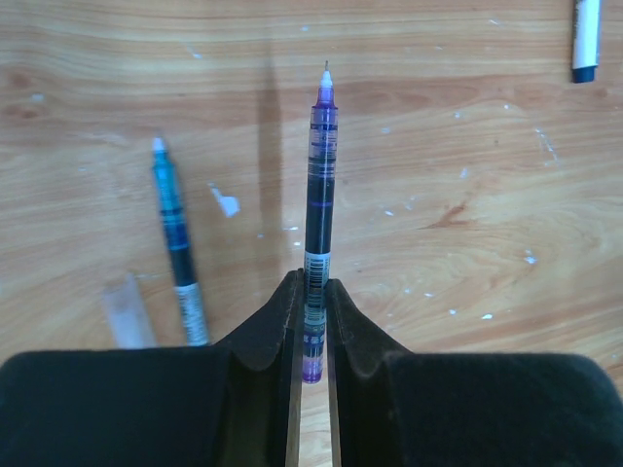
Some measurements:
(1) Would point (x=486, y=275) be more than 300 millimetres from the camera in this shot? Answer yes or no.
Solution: no
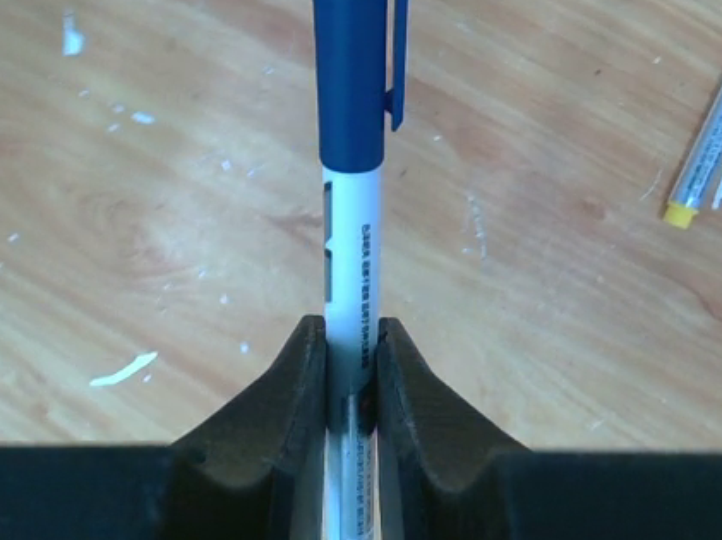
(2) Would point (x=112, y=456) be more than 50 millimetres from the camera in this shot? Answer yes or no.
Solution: no
